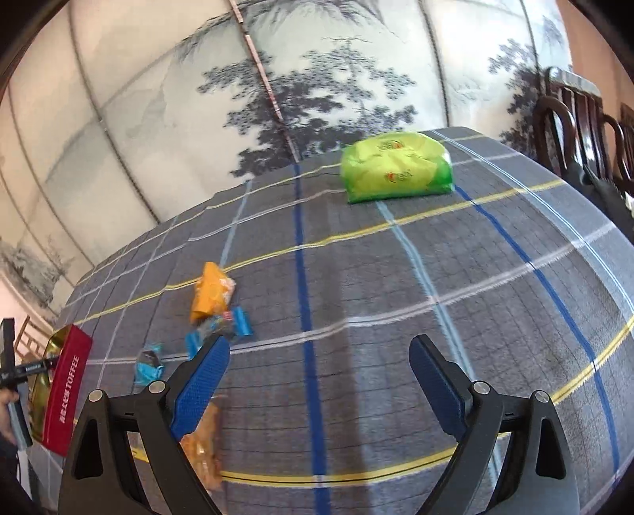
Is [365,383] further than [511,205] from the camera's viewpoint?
No

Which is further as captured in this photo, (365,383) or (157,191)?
(157,191)

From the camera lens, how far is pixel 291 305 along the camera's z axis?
0.697 ft

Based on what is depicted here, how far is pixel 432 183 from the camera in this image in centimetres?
25.2

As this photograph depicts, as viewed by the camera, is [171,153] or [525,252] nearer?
[525,252]

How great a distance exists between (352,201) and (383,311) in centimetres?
16.5

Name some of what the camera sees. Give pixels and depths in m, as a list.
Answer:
- orange pouch [210, 293]: 0.211 m
- plaid-clothed bench [396, 297]: 0.185 m
- crinkled orange snack bag [204, 448]: 0.117 m
- green soft pack [396, 168]: 0.255 m

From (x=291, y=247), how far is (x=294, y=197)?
12.7 centimetres

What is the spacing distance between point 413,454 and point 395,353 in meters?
0.07

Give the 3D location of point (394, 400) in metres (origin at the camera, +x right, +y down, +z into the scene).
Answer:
(0.047, 0.082, 0.130)

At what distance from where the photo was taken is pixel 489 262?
0.18 meters

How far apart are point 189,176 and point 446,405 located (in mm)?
746

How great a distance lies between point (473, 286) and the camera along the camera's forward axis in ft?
0.55

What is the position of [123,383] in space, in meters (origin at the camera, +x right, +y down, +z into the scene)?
(-0.232, 0.137, 0.196)

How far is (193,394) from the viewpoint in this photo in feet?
0.22

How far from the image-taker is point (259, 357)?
0.18 m

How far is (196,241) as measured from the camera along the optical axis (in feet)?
1.21

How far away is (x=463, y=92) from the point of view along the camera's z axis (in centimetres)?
51.4
